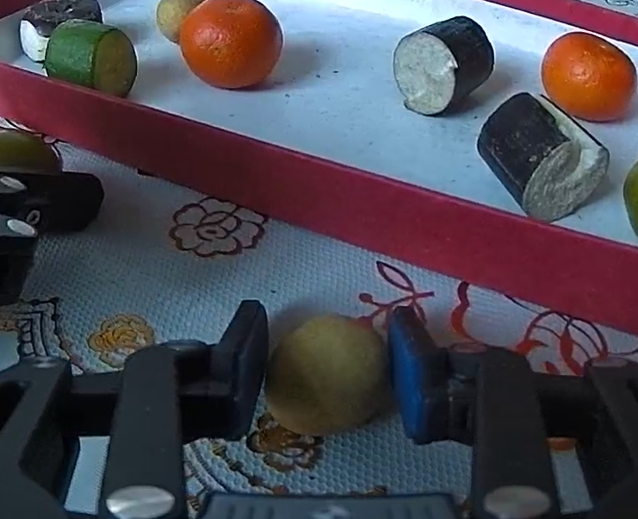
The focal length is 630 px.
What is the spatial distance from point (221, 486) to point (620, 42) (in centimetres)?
28.1

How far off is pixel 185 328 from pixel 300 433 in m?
0.046

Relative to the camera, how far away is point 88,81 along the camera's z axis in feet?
0.775

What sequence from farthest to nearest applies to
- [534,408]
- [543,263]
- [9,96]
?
[9,96] → [543,263] → [534,408]

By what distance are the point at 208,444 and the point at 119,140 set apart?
116 millimetres

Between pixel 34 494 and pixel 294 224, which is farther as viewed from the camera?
pixel 294 224

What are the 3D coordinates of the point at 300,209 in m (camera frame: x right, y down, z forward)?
(-0.006, -0.015, 0.200)

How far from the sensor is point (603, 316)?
0.179 m

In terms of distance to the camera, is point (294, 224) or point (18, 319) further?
point (294, 224)

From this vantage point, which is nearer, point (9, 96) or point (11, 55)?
point (9, 96)

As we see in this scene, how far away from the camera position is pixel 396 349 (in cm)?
12.3

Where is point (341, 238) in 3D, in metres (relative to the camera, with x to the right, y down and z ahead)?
(0.007, -0.007, 0.202)

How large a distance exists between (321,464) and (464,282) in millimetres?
77

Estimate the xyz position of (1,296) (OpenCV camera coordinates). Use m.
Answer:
(-0.075, 0.011, 0.139)

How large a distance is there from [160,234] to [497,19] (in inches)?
8.32

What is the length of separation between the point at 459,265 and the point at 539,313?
29 millimetres

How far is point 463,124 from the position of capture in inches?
10.01

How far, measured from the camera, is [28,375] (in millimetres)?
84

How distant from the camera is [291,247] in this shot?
202 mm

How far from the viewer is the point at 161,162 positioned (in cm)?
21.4

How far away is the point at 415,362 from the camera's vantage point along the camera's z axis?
106 millimetres

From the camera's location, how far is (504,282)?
18.6 cm

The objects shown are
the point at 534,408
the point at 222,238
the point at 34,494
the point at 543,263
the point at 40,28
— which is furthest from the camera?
the point at 40,28
